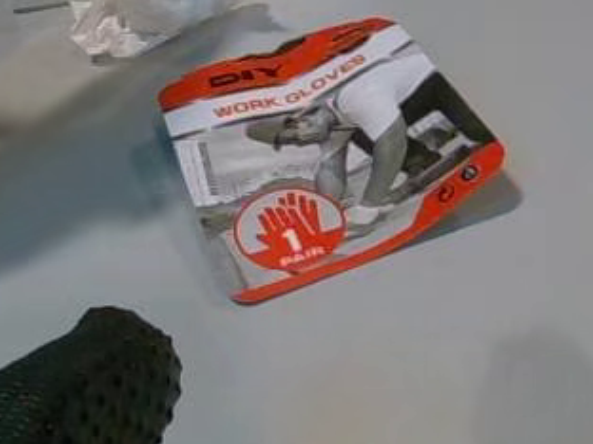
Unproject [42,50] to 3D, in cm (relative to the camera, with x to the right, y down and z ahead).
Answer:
(-9.1, -6.1, 28.8)

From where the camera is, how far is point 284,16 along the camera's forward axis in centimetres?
27.2

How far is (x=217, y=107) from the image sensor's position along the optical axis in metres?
0.214

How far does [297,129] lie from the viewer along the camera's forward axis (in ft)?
0.670

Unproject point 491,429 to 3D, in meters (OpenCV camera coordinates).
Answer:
(0.036, 0.038, 0.134)

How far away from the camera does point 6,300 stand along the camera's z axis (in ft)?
0.632

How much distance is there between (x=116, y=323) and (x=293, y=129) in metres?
0.121

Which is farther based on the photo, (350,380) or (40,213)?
(40,213)

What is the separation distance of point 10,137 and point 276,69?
0.292 ft

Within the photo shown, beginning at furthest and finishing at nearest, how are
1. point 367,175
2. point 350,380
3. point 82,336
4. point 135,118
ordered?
point 135,118
point 367,175
point 350,380
point 82,336

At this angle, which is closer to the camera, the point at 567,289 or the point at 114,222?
the point at 567,289

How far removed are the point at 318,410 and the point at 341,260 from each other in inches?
1.51

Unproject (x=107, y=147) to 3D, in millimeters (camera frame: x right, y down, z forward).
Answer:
(-55, -22, 233)

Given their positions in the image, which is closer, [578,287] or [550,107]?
[578,287]

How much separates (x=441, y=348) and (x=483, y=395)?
0.014m

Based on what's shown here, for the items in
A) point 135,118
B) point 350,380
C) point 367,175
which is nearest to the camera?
point 350,380

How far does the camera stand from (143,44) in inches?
10.49

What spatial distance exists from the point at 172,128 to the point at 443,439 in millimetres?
115

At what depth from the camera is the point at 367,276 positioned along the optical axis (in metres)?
0.169

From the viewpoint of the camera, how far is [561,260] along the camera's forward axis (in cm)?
16.0

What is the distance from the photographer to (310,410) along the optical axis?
5.81 inches

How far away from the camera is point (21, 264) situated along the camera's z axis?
0.662ft

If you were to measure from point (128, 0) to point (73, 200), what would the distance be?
0.087 metres
